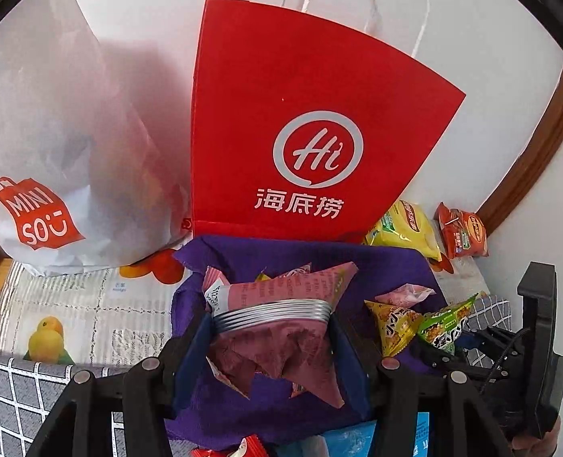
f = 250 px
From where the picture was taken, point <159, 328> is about 21.5 centimetres away.
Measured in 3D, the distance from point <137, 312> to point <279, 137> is 22.4 centimetres.
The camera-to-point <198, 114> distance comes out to 17.2 centimetres.
